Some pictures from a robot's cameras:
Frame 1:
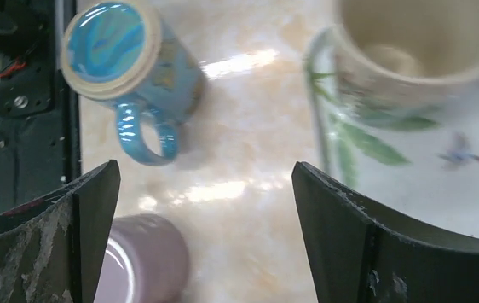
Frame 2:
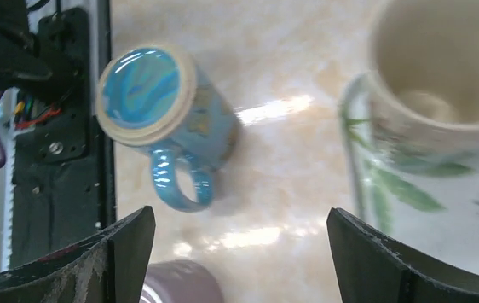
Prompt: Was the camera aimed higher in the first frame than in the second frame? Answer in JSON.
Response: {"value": "no"}

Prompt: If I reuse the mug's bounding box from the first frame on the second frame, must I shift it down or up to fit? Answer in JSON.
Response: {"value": "down"}

